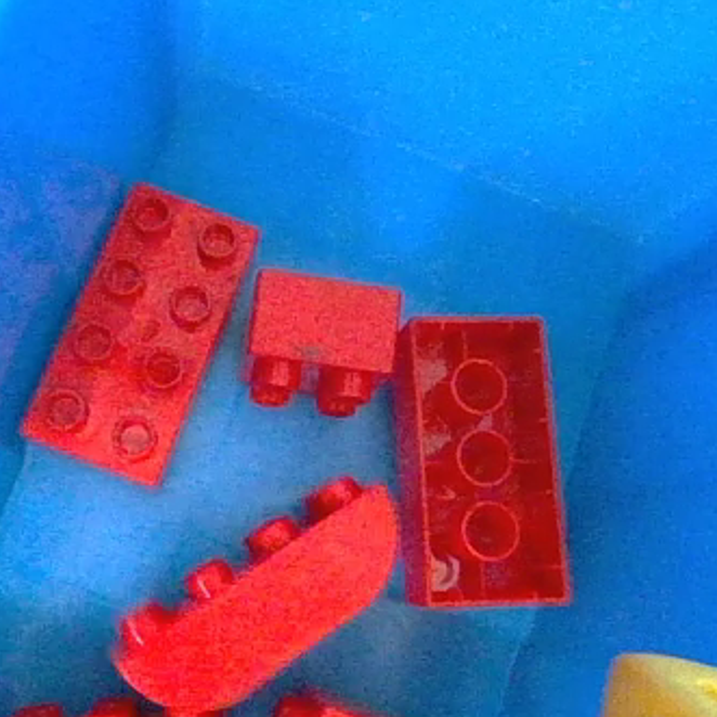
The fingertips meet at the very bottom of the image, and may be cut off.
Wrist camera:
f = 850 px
> How far off is the red legos from the hand's fingertips (cm)?
6.8 cm
